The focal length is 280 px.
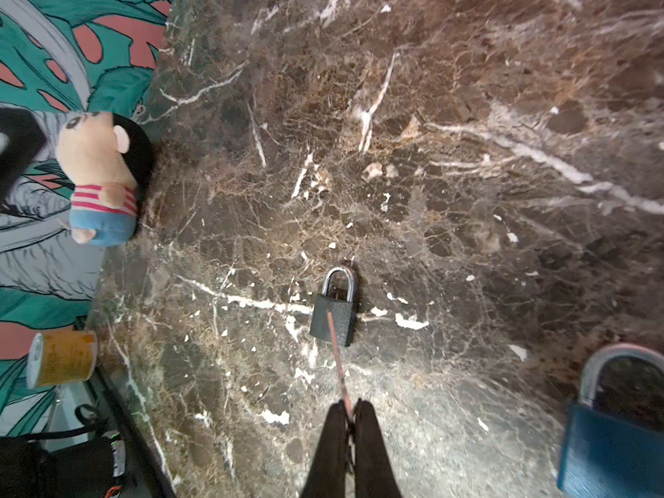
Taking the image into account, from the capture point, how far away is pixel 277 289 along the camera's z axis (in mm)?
243

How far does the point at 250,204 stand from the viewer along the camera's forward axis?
28.5cm

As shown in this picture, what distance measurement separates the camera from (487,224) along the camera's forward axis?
151mm

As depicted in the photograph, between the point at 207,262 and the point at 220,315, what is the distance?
2.41 inches

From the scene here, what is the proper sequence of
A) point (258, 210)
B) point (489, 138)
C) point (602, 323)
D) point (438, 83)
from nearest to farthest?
point (602, 323), point (489, 138), point (438, 83), point (258, 210)

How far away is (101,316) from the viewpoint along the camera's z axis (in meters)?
0.480

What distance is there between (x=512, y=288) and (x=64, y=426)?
710 millimetres

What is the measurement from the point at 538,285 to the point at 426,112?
0.397ft

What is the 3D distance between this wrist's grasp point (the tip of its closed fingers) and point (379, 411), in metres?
0.093

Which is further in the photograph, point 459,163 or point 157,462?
point 157,462

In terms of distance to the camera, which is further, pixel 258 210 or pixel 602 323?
pixel 258 210

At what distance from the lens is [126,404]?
37.7cm

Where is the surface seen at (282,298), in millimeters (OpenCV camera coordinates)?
(-41, 39, 237)

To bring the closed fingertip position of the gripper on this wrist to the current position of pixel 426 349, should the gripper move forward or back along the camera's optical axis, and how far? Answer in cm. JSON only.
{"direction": "forward", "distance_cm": 6.7}

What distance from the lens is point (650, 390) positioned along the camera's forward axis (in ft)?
0.342

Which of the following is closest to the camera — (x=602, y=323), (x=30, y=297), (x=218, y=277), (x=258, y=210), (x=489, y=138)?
(x=602, y=323)

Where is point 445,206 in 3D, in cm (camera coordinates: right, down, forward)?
(7.0, -2.4, 16.7)

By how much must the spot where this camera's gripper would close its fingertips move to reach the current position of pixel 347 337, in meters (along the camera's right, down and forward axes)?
(0.007, 0.003, 0.094)

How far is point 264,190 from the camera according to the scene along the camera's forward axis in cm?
27.5

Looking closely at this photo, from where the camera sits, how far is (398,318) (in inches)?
6.83

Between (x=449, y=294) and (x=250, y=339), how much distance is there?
0.178 meters

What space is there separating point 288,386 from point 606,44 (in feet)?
0.891

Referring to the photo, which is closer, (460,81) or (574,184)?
(574,184)

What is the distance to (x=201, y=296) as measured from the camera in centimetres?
31.0

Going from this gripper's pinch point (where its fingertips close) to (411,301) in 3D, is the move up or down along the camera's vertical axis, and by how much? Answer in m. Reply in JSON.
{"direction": "up", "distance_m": 0.022}

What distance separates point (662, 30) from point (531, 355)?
15.1 centimetres

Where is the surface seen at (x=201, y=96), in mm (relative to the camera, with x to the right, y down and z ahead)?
(-170, -186, 384)
